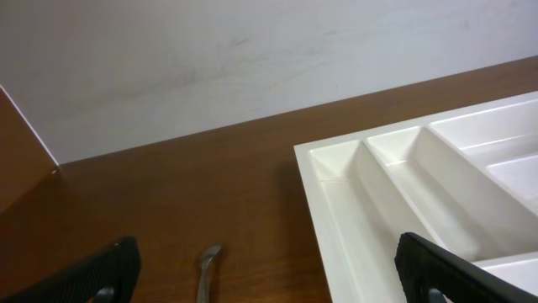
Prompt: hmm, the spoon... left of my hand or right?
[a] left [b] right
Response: a

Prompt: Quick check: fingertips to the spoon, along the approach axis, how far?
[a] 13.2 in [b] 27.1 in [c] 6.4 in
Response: c

